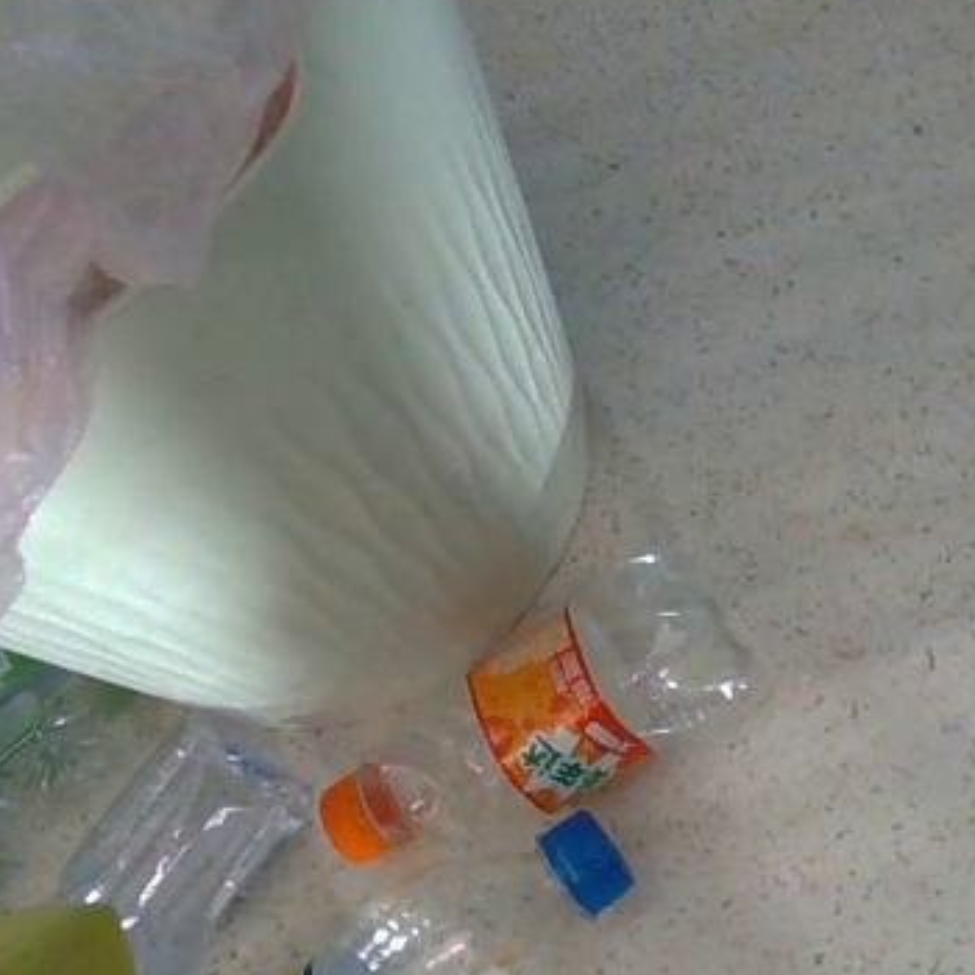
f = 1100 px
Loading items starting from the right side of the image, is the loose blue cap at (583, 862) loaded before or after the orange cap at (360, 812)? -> before
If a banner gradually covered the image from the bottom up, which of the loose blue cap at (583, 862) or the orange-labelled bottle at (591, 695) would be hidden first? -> the loose blue cap
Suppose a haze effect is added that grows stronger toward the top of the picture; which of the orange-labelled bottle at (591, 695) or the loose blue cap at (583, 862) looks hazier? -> the orange-labelled bottle
